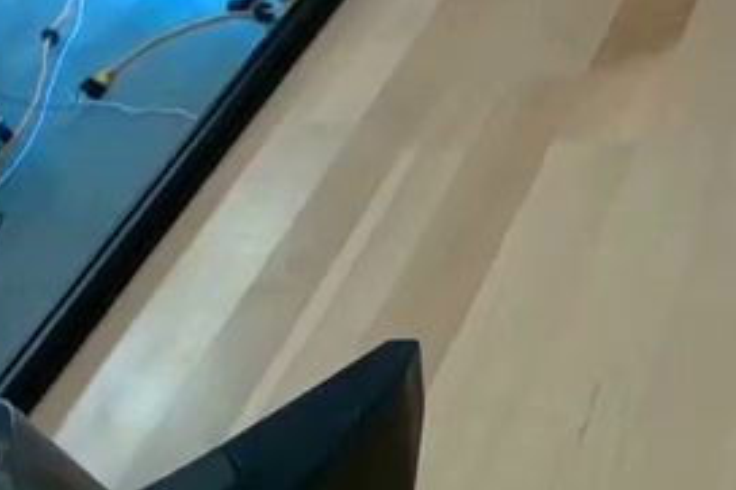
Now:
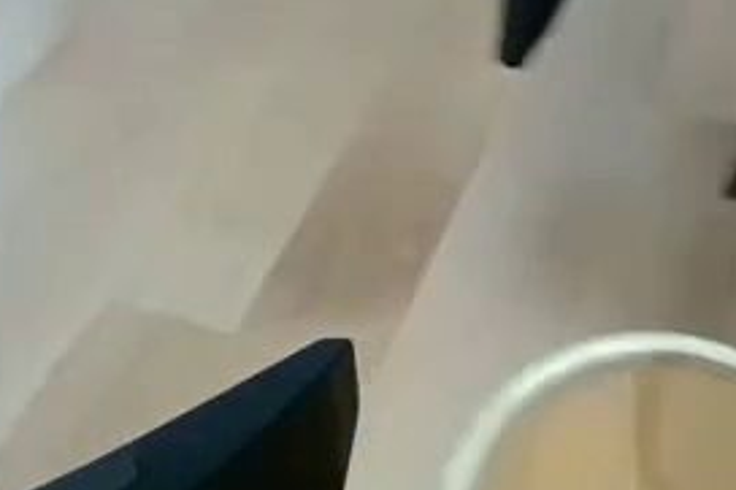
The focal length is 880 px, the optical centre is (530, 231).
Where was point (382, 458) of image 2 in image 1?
[675, 101]
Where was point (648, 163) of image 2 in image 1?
out of view
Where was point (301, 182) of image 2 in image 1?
[608, 5]
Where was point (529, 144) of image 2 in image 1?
out of view
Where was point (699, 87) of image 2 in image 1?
out of view
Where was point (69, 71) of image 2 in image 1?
out of view
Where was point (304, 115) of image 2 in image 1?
out of view
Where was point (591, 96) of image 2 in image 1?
out of view
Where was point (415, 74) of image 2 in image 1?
out of view
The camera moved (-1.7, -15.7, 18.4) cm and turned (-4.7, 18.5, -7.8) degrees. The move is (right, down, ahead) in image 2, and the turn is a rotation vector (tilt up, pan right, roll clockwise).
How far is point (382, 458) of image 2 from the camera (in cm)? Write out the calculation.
In image 1: (675, 101)
Lens distortion: small
With the camera's turn undone = (675, 101) rotated by (4.7, -18.5, 7.8) degrees = (411, 28)
Parallax in y = 28 - 458 = -430 px
Pixels from centre = 28 - 231 = -203 px
Depth = (focal length * move down - pixels from centre * move ahead) / parallax = (880 * (-15.7) - (-203) * 18.4) / (-430) = (-13816 - (-3735.2)) / (-430) = -10080.8 / (-430) = 23.4 cm
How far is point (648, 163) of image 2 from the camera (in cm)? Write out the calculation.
In image 1: out of view, so can't triangulate
Estimated depth ≈ 29.3 cm
